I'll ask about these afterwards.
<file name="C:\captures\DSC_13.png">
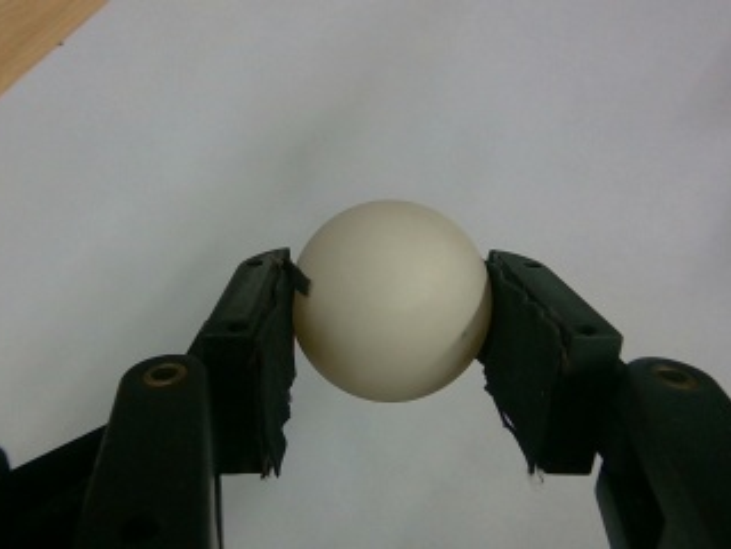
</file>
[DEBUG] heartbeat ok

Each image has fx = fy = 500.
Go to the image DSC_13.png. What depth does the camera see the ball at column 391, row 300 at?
8.0 centimetres
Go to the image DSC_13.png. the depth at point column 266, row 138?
26.0 centimetres
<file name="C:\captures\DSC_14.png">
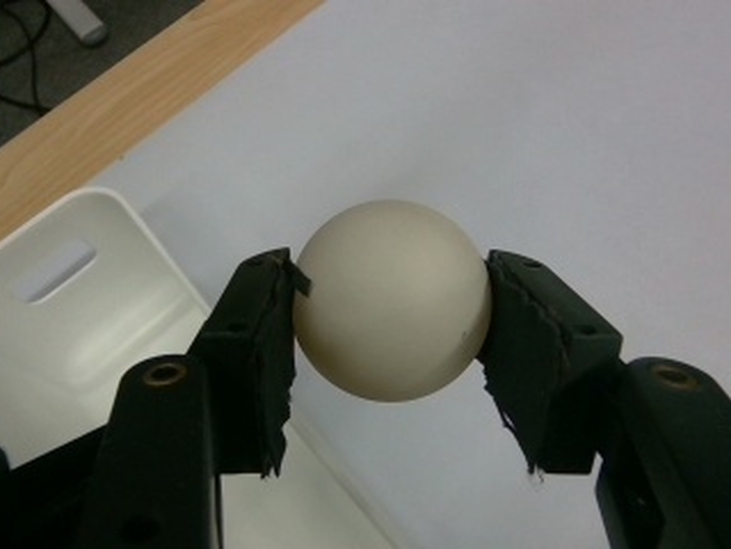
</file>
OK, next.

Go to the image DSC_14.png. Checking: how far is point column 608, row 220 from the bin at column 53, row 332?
31.4 centimetres
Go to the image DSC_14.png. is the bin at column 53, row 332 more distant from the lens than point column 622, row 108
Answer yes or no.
No
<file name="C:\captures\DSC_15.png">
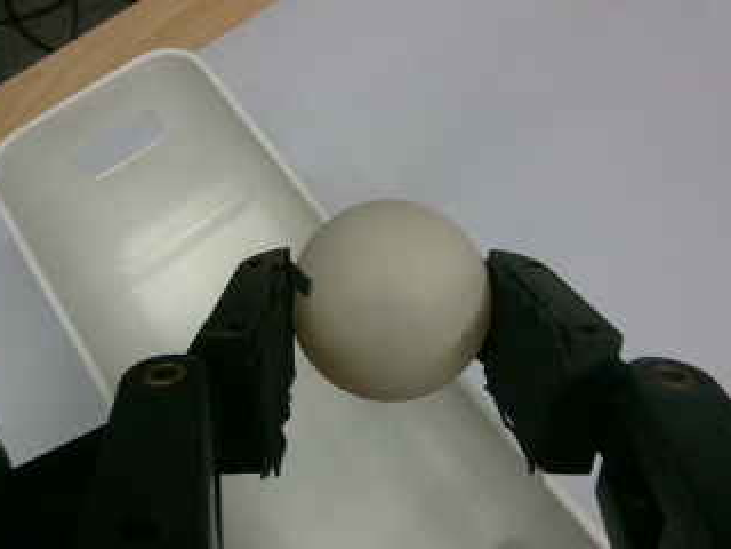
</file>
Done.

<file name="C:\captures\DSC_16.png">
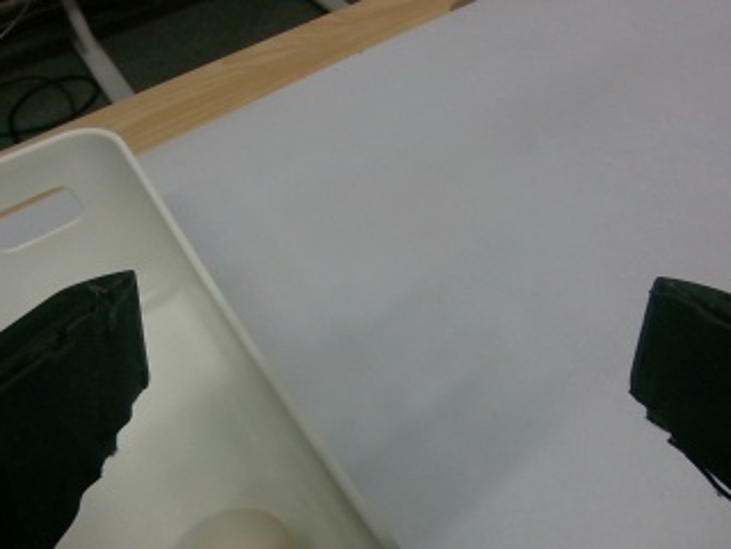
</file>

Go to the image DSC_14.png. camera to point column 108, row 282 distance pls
25.5 centimetres
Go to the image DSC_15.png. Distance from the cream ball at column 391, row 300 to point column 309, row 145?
22.1 centimetres
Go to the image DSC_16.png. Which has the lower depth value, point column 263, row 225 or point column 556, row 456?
Point column 556, row 456
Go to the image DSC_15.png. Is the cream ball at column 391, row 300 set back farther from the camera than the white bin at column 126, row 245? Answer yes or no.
No
